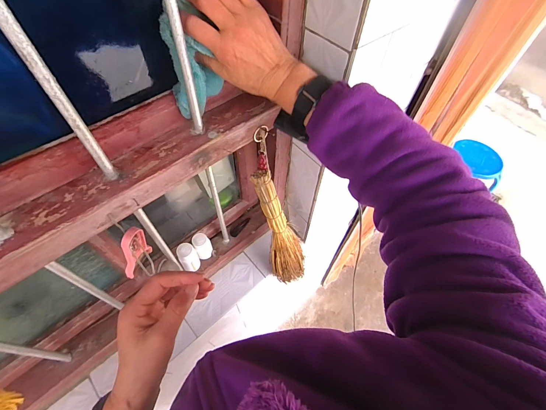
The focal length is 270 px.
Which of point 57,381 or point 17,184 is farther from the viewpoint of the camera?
point 57,381

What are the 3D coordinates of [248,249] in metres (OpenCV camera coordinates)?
(-0.064, 0.115, 0.711)

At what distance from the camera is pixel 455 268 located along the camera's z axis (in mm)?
224

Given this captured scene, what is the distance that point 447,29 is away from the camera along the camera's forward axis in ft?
1.503

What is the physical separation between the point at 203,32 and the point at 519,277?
0.375 m

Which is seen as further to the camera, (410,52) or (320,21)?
(410,52)

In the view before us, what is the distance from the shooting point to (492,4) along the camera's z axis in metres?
0.835

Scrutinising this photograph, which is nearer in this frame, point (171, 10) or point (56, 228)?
point (171, 10)

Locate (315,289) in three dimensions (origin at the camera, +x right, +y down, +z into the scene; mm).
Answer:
(239, 477, 1529)

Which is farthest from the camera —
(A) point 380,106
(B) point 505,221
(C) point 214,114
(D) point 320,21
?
(C) point 214,114

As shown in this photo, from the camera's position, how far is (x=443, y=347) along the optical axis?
0.589 feet

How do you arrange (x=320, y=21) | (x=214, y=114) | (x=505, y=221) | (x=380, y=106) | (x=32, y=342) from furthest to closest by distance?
1. (x=32, y=342)
2. (x=214, y=114)
3. (x=320, y=21)
4. (x=380, y=106)
5. (x=505, y=221)

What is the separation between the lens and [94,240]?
431 millimetres

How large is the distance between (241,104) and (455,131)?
116.3 cm

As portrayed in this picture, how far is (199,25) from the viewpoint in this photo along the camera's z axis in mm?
294

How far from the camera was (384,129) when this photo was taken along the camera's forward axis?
0.939 feet

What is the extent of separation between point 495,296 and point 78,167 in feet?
1.433

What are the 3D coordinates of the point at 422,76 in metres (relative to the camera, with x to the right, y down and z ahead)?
(0.292, -0.249, 0.529)

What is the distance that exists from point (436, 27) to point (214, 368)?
2.031 ft

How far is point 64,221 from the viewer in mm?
309

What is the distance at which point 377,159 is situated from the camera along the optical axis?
0.288 meters

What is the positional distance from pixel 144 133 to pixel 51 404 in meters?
0.555

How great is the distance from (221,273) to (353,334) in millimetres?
468
